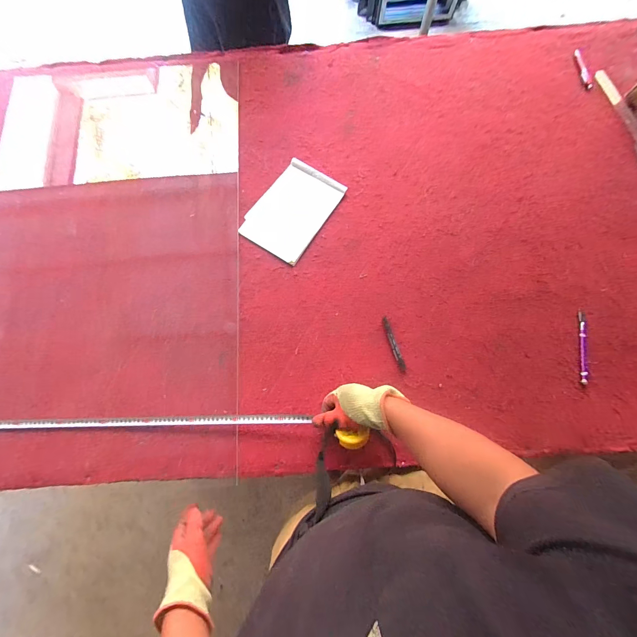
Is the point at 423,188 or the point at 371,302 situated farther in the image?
the point at 423,188

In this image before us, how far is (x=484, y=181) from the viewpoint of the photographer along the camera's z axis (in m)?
0.85

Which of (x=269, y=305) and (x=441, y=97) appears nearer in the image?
(x=269, y=305)

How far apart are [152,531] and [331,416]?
4.387 ft

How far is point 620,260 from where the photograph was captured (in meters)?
0.80

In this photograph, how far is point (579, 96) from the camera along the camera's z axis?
950 millimetres

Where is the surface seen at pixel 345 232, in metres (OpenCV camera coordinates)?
(0.070, -0.222, 0.811)

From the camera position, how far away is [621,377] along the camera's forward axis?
0.69 metres

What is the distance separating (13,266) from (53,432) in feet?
1.46

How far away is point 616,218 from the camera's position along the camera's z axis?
81.7 cm

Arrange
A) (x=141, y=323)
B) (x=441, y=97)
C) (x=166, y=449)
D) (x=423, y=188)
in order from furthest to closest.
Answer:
(x=441, y=97) > (x=423, y=188) > (x=141, y=323) > (x=166, y=449)

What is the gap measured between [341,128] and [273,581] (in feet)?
3.33

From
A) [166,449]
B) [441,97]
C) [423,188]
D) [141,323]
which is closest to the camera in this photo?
[166,449]

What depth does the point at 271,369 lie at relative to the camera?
724 mm

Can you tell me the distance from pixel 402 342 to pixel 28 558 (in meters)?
1.76

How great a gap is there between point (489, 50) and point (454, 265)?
0.79 metres

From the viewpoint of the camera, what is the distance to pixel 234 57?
1005 millimetres

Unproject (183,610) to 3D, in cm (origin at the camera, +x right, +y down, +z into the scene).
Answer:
(-20.5, 44.5, 47.6)

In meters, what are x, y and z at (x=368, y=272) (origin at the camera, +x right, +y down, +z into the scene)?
(0.126, -0.116, 0.785)

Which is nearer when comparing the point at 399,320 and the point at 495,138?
the point at 399,320

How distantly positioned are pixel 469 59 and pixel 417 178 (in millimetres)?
490

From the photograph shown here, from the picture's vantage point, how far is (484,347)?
72.7cm

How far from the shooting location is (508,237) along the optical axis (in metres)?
0.80
